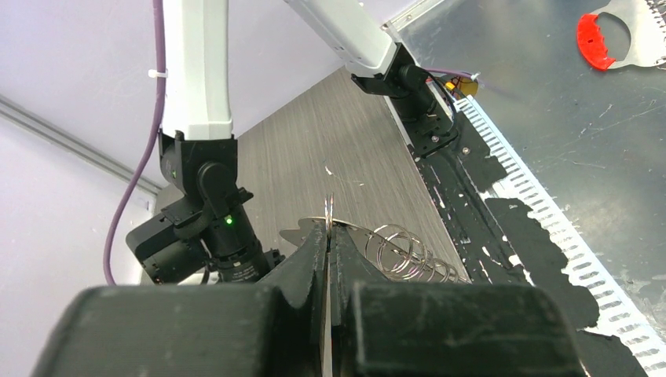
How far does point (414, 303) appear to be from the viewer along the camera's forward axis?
3.3cm

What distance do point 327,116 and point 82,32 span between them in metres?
0.523

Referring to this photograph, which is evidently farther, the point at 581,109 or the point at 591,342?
the point at 581,109

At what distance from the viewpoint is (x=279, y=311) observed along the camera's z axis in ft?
0.139

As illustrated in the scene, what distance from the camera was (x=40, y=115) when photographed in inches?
31.30

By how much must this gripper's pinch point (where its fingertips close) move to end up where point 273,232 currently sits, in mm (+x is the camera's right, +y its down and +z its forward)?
(-110, 62, 499)

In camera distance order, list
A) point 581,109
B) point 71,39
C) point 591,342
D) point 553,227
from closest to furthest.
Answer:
point 591,342, point 553,227, point 581,109, point 71,39

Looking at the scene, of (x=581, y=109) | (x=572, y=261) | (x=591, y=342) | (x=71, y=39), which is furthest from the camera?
(x=71, y=39)

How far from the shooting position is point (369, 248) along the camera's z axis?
50.2 centimetres

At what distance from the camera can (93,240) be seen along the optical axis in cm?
80.3

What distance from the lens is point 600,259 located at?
35.4 cm

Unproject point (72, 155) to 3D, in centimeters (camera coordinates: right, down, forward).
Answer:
(-66.4, -9.1, 85.6)

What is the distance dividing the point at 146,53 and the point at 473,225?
743 mm

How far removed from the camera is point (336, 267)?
95 mm

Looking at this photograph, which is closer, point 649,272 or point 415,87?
point 649,272

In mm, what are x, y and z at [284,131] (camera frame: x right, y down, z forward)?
(-113, -139, 796)

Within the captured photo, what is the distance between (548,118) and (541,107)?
0.023m

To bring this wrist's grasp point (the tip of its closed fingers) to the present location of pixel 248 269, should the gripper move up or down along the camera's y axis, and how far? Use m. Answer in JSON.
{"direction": "down", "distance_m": 0.071}

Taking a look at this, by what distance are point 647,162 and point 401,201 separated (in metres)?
0.292

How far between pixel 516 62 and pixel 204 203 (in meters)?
0.513

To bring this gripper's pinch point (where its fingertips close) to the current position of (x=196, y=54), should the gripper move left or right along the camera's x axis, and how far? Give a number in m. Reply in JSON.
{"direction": "left", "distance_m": 0.120}

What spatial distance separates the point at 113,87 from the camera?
0.776 m

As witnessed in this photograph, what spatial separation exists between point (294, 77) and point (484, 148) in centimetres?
51.1

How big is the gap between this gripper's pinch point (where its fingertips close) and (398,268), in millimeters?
338

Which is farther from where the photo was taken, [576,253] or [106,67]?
[106,67]

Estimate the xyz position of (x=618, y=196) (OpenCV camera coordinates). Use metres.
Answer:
(0.318, 0.007, 0.373)

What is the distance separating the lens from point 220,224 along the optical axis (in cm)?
34.7
